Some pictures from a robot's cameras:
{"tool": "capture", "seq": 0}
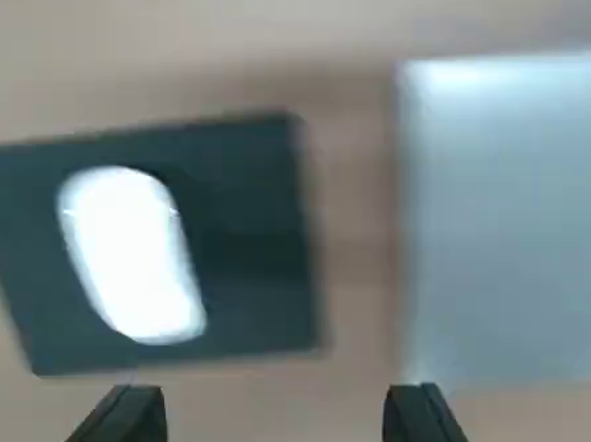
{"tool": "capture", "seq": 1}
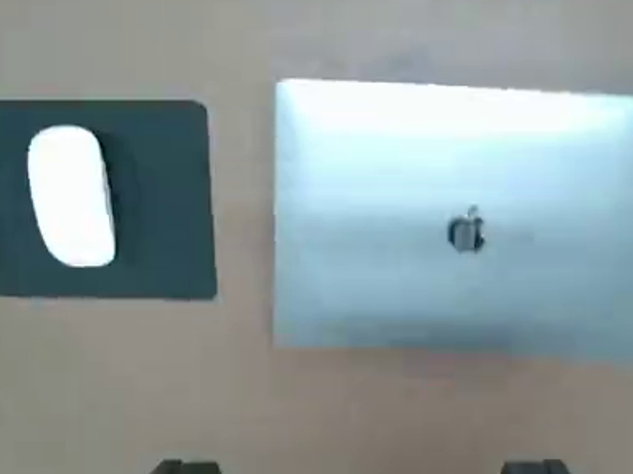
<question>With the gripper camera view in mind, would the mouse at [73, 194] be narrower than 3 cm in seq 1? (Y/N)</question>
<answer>N</answer>
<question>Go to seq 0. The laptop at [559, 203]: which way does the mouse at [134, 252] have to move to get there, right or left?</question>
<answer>Right</answer>
